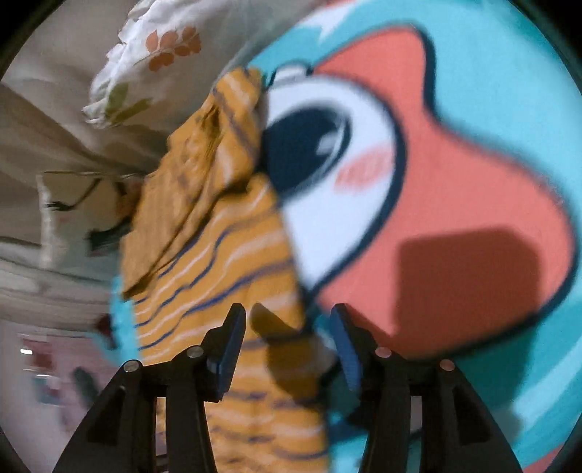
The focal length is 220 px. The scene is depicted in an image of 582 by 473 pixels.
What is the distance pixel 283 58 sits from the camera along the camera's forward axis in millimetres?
193

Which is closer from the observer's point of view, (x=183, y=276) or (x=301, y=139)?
(x=301, y=139)

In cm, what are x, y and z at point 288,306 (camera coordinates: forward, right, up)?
(13.5, 0.1, -3.5)

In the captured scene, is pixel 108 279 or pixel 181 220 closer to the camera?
pixel 181 220

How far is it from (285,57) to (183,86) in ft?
0.522

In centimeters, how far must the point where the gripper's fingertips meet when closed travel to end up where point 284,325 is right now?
1.1

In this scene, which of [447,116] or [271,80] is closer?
[447,116]

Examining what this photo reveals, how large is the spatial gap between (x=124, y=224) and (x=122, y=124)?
0.258 metres

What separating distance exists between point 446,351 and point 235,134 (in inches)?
8.59

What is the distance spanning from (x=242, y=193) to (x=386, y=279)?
0.427 ft

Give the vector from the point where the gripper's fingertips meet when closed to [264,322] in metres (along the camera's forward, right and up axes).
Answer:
(0.012, -0.016, -0.011)

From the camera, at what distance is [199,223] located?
210 mm

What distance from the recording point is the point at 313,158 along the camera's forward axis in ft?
0.498

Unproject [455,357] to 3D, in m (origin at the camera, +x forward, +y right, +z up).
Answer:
(0.080, 0.086, -0.055)

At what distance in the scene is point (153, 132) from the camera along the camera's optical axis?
34.0cm

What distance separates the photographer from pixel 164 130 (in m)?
0.316

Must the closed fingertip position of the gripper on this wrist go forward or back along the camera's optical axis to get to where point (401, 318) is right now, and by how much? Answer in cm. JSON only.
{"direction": "back", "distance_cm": 2.5}

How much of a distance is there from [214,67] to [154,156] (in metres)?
0.260

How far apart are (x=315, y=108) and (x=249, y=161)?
71 mm

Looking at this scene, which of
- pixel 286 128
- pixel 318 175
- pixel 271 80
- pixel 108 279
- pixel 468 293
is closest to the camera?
pixel 468 293

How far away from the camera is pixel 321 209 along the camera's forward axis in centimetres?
14.4

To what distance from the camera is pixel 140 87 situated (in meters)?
0.205

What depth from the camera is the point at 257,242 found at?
16.0 cm

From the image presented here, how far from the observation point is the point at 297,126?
16.6cm

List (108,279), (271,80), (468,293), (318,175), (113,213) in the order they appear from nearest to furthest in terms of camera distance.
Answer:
(468,293) → (318,175) → (271,80) → (113,213) → (108,279)

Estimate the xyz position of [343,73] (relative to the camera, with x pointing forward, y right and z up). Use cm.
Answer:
(14.1, 4.7, 15.0)

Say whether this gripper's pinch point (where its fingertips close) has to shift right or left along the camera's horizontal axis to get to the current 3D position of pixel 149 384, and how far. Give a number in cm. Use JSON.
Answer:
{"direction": "left", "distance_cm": 5.3}
